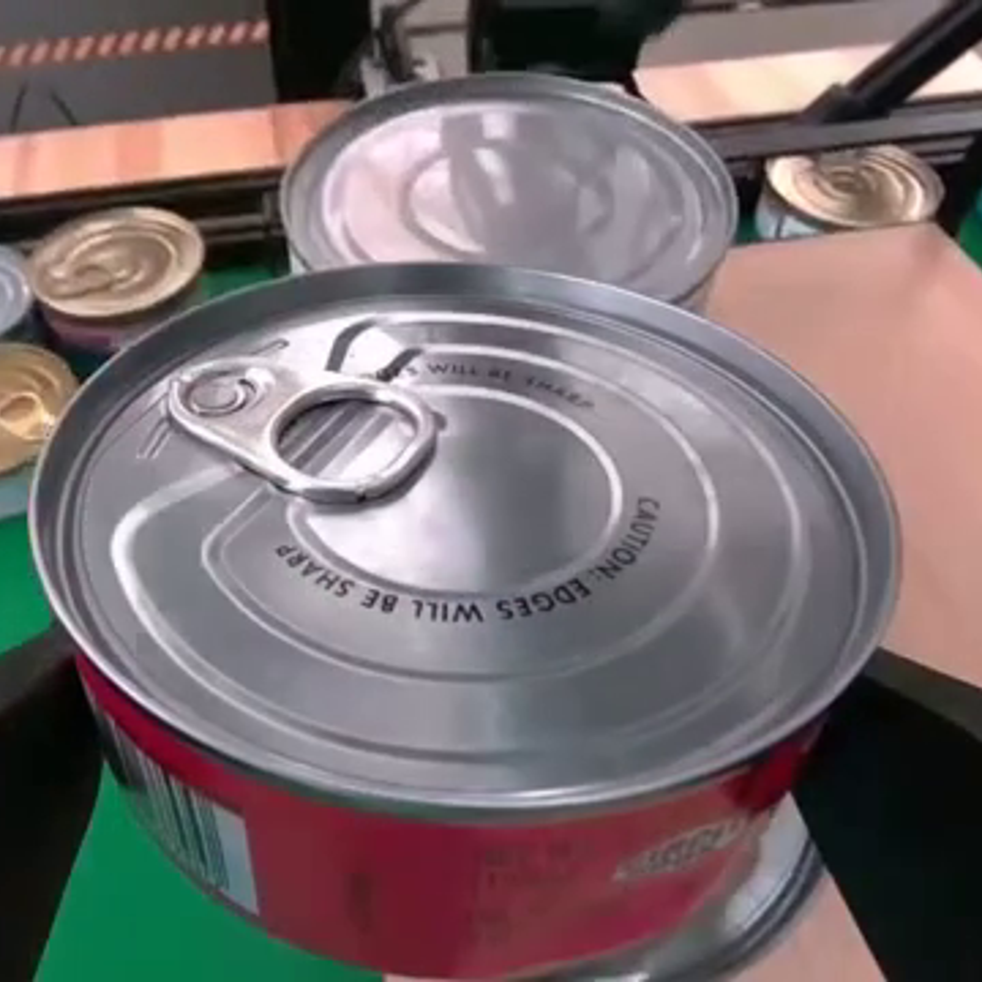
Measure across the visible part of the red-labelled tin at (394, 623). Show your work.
Physical span ~ 7.3 cm
Opposite edges: (61, 623), (885, 623)
Apparent span = 885 - 61 = 824 px
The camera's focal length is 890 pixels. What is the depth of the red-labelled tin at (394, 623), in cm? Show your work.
Distance = focal length * physical span / apparent span = 890 * 7.3 / 824 = 7.9 cm
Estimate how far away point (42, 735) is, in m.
0.086
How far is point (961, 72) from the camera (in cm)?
57.2
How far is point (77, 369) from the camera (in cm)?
43.7
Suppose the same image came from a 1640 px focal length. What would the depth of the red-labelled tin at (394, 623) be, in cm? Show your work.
Distance = focal length * physical span / apparent span = 1640 * 7.3 / 824 = 14.5 cm
